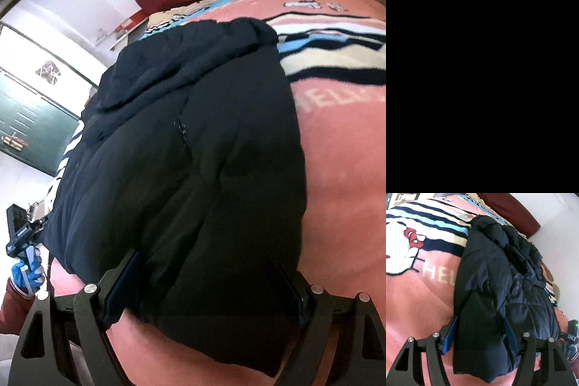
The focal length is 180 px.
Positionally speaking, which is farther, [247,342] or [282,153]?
[282,153]

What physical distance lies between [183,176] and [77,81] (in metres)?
2.674

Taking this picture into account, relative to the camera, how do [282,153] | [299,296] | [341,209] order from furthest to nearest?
[282,153] > [341,209] > [299,296]

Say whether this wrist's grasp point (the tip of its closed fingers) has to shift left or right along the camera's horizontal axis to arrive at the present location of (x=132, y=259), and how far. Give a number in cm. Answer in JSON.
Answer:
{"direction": "left", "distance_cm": 4.5}

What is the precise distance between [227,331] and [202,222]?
70 mm

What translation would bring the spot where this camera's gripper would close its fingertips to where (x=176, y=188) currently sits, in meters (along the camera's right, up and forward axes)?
(-0.021, 0.046, 0.008)

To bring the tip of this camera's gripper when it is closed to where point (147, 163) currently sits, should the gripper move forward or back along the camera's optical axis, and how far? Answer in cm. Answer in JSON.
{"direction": "forward", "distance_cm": 2.9}

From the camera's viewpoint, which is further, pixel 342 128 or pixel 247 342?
pixel 342 128

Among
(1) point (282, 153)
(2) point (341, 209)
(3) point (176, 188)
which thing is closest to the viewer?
(2) point (341, 209)

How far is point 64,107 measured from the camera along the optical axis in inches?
65.30

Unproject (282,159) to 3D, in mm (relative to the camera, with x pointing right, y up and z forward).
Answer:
(59, 23, 109)

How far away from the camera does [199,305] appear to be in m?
0.091

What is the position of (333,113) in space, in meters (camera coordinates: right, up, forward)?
(0.112, 0.067, 0.105)

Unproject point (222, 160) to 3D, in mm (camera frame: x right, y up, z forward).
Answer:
(20, 22, 125)

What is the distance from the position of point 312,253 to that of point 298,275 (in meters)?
0.021

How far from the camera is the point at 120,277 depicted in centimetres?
8.3

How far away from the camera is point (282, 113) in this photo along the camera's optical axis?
0.116 meters

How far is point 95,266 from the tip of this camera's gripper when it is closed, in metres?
0.095

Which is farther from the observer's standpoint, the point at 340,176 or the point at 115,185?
the point at 115,185

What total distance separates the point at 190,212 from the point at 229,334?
0.265ft

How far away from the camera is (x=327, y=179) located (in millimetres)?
92

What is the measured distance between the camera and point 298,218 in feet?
0.312

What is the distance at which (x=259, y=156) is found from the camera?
114 mm

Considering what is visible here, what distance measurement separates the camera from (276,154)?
0.111m

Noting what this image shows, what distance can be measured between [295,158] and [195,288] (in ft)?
0.340

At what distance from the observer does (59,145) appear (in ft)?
5.334

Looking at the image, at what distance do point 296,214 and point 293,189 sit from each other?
0.052 ft
